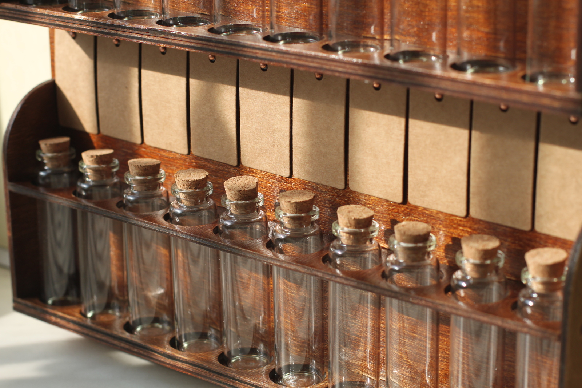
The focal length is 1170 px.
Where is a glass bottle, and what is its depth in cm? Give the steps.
Position in the image: (297, 295)
Opposite edges: (295, 190), (299, 385)
Apparent size = √((299 - 295)² + (385 - 190)²) = 195 px
Actual size ≈ 9.5 cm
Depth = focal length × actual size / apparent size = 1170 × 9.5 / 195 = 57.0 cm
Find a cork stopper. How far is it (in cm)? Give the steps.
Position in the image: (546, 266)
Opposite edges: (545, 291), (547, 247)
Apparent size = √((547 - 545)² + (291 - 247)²) = 44 px
Actual size ≈ 1.8 cm
Depth = focal length × actual size / apparent size = 1170 × 1.8 / 44 = 47.9 cm
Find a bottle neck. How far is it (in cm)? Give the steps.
Position in the image: (355, 234)
Opposite edges: (333, 233), (377, 234)
Apparent size = √((377 - 333)² + (234 - 233)²) = 44 px
Actual size ≈ 2.0 cm
Depth = focal length × actual size / apparent size = 1170 × 2.0 / 44 = 53.2 cm
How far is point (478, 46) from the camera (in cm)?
47.0
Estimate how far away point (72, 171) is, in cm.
64.5
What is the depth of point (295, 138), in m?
0.568
